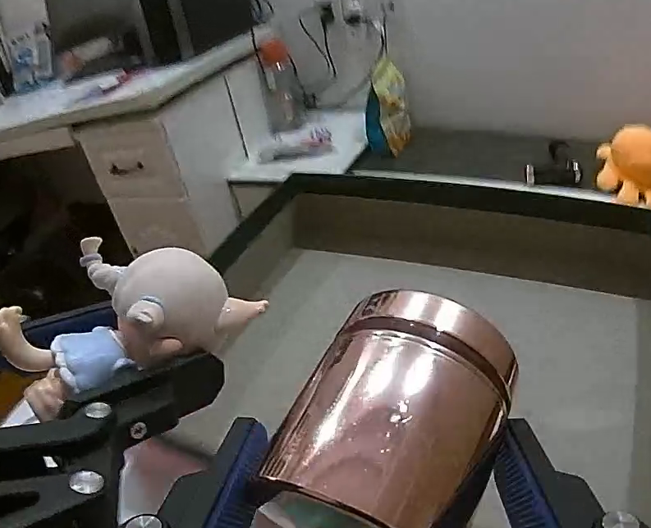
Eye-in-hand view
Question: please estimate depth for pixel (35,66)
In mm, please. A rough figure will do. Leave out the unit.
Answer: 1754

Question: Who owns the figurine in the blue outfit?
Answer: The photo can't show who owns it.

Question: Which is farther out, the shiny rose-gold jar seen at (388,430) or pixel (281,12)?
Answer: pixel (281,12)

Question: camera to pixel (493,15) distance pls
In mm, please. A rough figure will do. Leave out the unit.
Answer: 1071

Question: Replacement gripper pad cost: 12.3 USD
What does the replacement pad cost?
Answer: 12.3 USD

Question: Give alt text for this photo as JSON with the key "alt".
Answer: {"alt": "A robot gripper holds a shiny copper-coloured cylinder over a grey surface, with a small figurine at the left."}

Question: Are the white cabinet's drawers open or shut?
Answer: Shut

